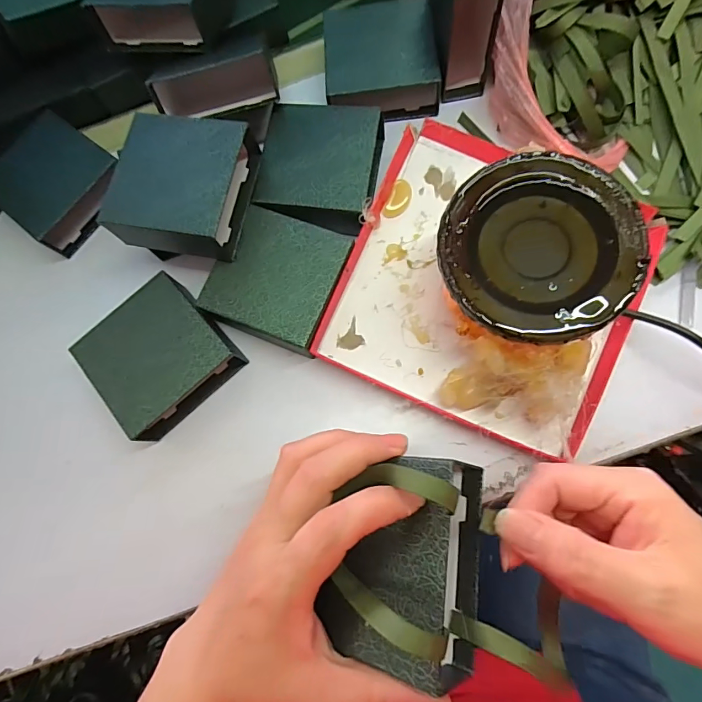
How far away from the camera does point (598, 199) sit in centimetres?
25.6

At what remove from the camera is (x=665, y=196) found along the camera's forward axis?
1.076 feet

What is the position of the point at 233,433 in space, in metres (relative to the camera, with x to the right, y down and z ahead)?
(-0.090, 0.063, 0.329)

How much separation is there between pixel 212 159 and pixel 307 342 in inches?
5.66

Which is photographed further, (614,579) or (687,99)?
(687,99)

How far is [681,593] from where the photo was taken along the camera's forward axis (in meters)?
0.168

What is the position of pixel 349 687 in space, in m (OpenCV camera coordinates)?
(-0.001, 0.147, 0.188)

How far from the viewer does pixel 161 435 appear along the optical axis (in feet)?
1.074

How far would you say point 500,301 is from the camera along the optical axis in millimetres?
251

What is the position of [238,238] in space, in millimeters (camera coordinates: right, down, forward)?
(-85, -85, 328)

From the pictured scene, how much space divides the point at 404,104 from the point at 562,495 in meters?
0.335

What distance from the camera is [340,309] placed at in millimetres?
331

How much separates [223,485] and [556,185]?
304 mm

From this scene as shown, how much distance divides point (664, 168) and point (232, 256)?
1.123 ft

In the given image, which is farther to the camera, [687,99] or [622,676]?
[622,676]

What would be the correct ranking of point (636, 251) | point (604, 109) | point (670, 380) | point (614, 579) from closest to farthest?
point (614, 579) < point (636, 251) < point (670, 380) < point (604, 109)

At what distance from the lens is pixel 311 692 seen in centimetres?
19.2

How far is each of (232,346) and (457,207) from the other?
196 mm

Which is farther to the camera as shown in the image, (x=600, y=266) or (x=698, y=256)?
(x=698, y=256)

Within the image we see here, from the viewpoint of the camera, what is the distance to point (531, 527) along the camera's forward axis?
7.36 inches

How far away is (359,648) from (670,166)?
0.398m

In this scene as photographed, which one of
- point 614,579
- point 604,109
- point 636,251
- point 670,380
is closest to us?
point 614,579

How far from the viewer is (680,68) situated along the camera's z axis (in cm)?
33.2
